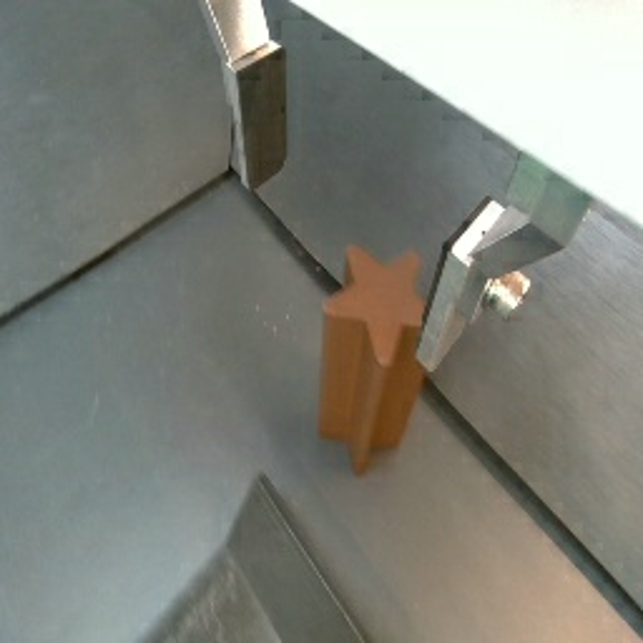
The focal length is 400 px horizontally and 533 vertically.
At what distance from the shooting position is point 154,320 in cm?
29.6

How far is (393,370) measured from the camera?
0.635 feet

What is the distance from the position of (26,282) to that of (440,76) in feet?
1.06

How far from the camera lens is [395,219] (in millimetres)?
282

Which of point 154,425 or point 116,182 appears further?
point 116,182

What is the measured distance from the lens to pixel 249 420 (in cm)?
26.1

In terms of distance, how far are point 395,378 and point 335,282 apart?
0.424 ft

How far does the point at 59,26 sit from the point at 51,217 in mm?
106

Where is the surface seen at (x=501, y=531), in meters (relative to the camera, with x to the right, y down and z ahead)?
(0.112, 0.093, 0.233)

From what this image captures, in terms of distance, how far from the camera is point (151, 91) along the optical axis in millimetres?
326

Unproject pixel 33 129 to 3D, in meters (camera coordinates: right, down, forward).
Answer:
(-0.206, -0.108, 0.286)

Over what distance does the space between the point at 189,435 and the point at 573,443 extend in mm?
232

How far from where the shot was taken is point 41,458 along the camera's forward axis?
246 mm

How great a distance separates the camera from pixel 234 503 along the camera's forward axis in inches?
9.29

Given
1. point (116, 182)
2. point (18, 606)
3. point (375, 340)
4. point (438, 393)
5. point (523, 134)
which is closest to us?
point (523, 134)

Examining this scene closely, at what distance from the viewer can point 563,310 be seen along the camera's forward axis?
22.8cm

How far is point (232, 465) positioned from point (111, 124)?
227 millimetres

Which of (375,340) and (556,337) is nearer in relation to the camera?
(375,340)

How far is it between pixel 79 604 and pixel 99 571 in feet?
0.05

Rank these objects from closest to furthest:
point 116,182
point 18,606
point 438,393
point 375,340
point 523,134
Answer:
point 523,134
point 375,340
point 18,606
point 438,393
point 116,182

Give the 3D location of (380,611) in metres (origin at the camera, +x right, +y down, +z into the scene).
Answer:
(0.036, 0.117, 0.212)

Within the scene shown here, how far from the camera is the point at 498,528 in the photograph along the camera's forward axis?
234 millimetres

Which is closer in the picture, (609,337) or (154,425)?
(609,337)
